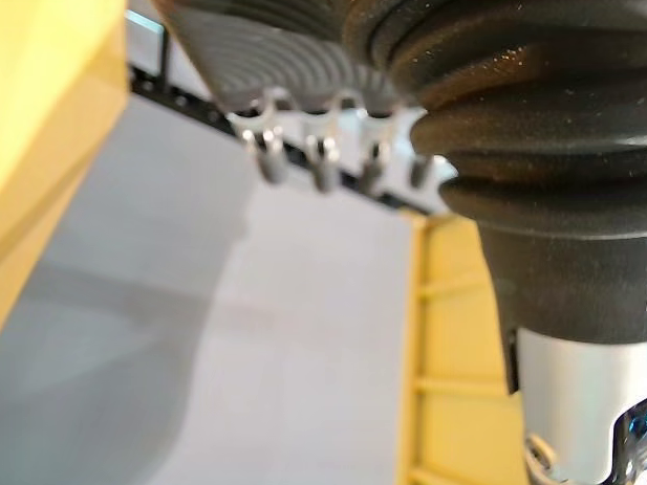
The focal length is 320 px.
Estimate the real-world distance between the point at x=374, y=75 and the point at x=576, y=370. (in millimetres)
87 mm
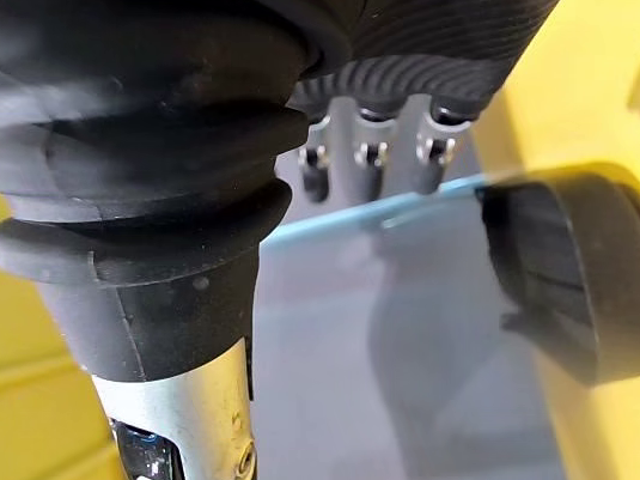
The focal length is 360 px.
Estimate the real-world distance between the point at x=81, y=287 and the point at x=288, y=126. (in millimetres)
48 mm
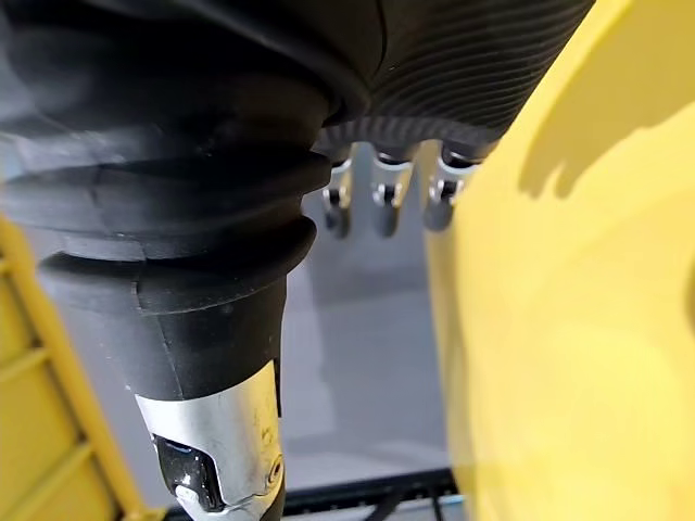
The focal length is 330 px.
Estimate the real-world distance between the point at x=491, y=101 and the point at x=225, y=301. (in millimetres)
86 mm
